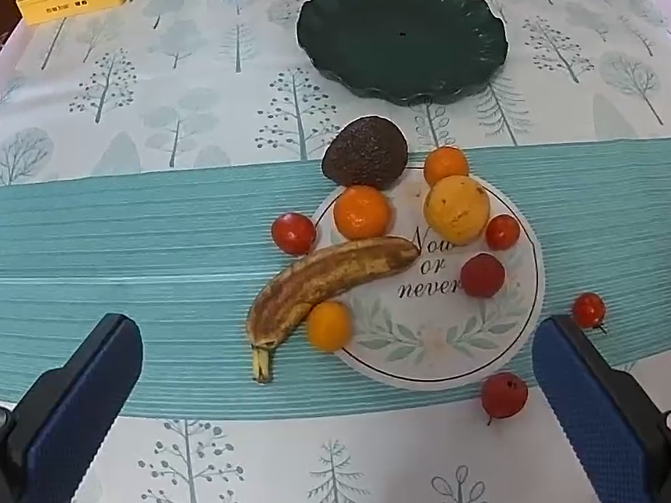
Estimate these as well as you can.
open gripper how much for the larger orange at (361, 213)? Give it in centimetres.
approx. 4.6 cm
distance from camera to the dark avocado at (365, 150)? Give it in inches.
approx. 15.2 in
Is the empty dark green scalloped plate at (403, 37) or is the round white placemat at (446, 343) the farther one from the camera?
the empty dark green scalloped plate
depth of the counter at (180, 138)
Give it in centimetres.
approx. 46.4 cm
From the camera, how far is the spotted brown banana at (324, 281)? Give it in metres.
approx. 0.343 m
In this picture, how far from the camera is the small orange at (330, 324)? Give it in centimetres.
approx. 32.7 cm
